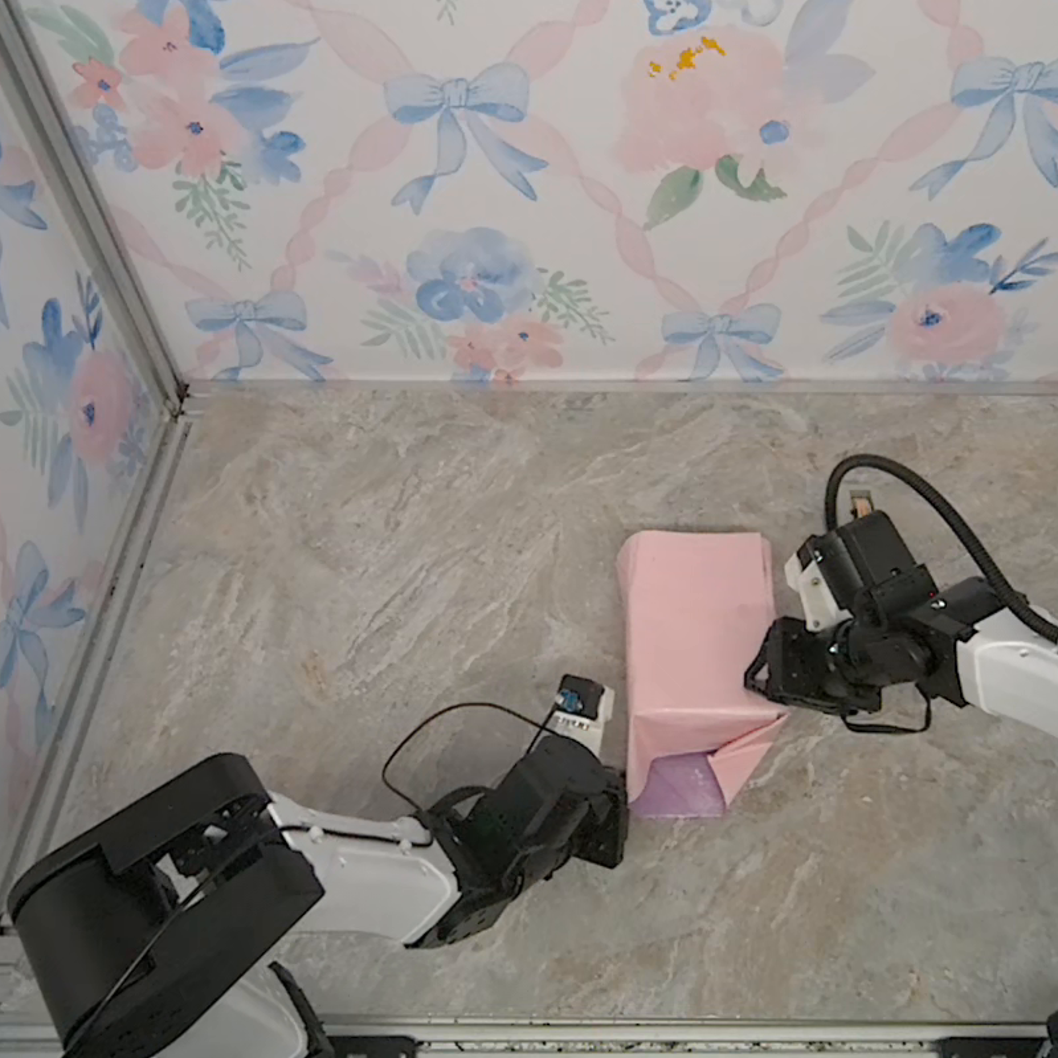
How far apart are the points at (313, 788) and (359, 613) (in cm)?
19.1
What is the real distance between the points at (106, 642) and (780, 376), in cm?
85.4
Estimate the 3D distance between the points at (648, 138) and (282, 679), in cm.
66.9
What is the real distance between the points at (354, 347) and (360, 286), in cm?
9.9
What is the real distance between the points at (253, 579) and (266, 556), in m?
0.030
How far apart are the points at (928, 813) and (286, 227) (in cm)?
89.9
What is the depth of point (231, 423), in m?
1.217
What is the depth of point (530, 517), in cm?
112.1
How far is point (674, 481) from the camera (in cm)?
116.0
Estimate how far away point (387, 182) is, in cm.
106.5
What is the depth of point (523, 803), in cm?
68.5
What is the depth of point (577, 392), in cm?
124.4
